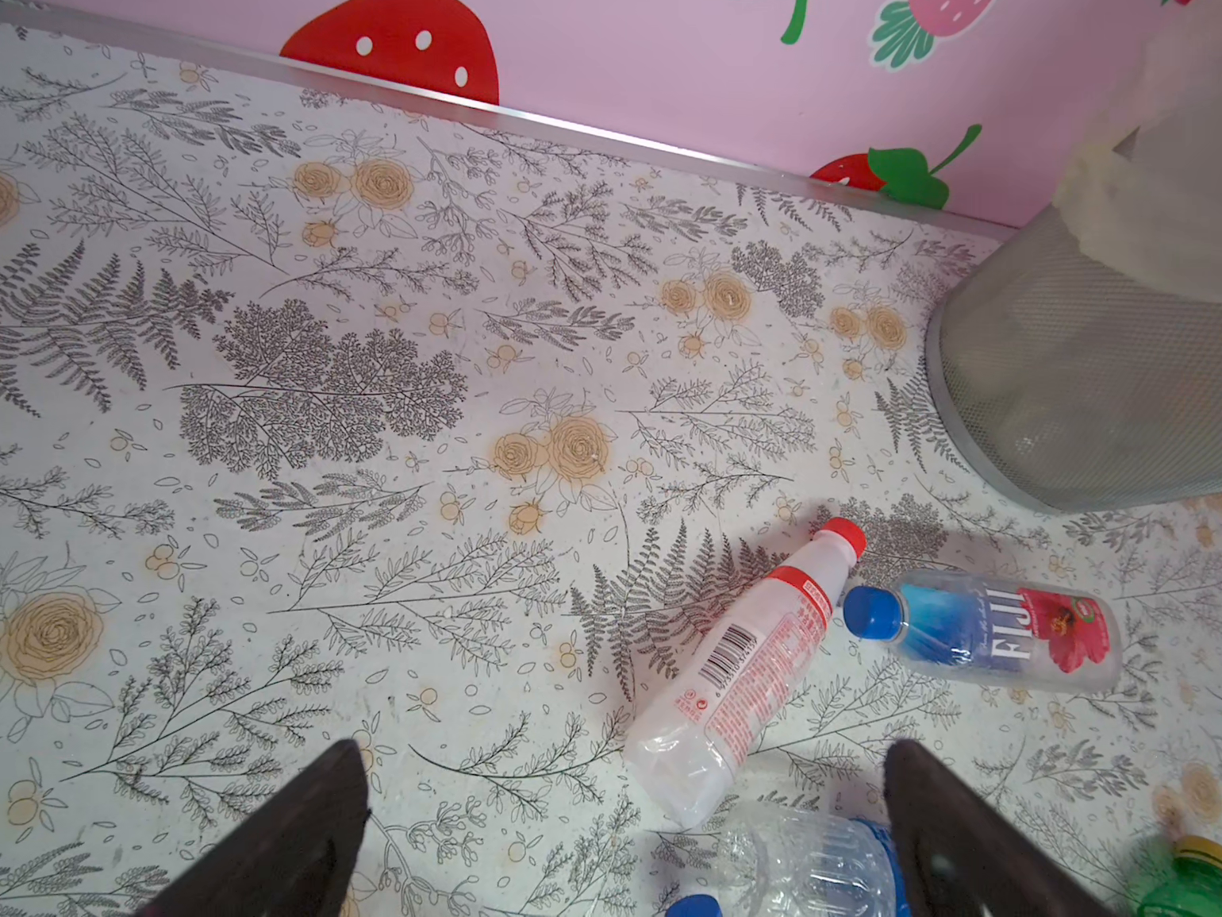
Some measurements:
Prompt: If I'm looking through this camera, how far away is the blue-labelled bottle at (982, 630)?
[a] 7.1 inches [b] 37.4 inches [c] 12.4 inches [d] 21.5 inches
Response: c

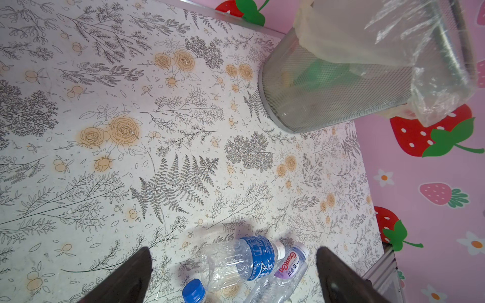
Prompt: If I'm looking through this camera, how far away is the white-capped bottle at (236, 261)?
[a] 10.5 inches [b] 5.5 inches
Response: a

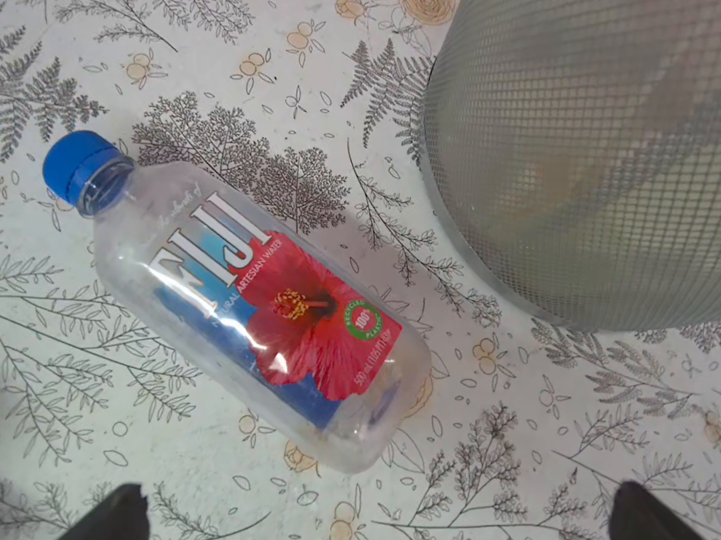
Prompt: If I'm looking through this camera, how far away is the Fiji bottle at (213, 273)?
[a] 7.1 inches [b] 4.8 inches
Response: a

